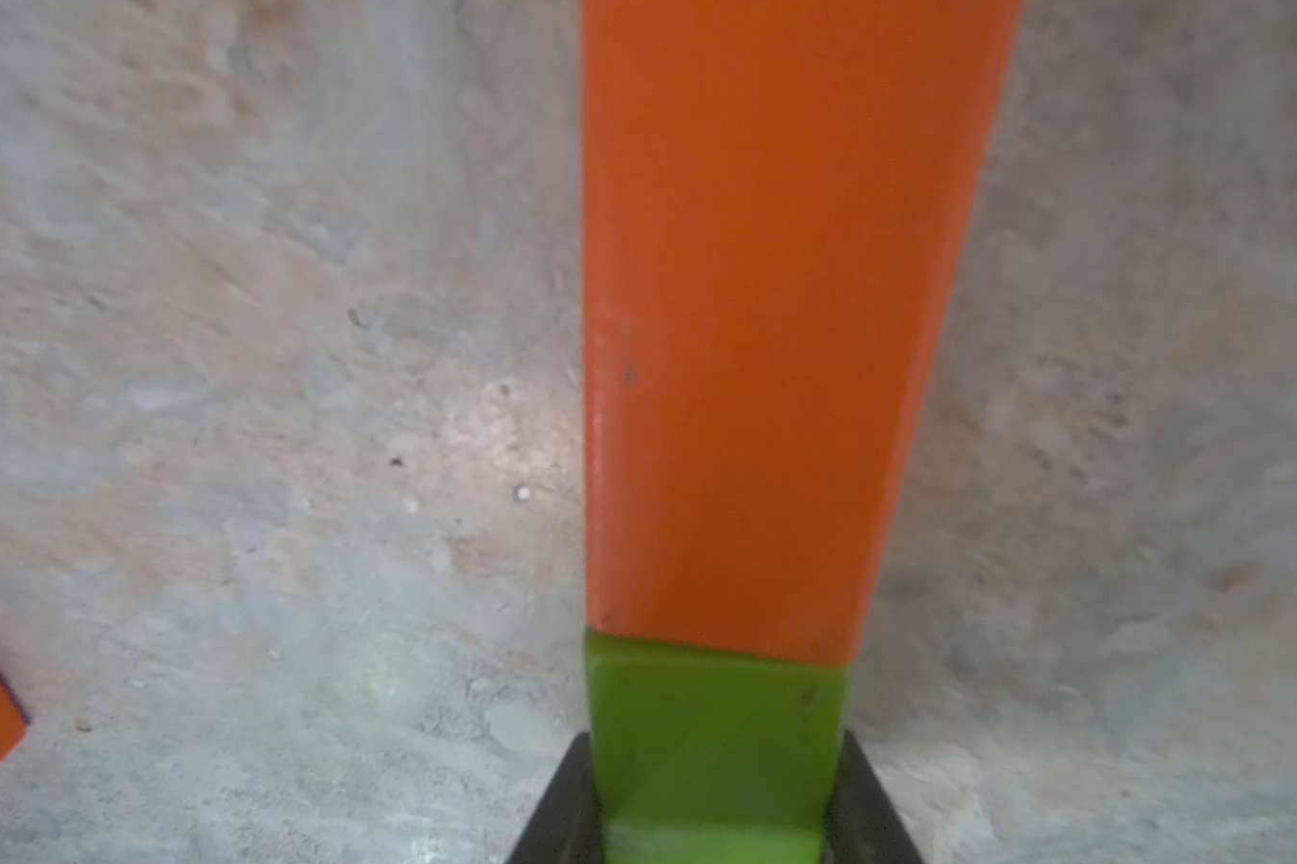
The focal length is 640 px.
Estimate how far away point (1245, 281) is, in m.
0.06
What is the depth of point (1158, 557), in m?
0.08
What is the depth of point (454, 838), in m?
0.12
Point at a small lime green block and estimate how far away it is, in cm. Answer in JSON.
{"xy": [713, 732], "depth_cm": 7.3}
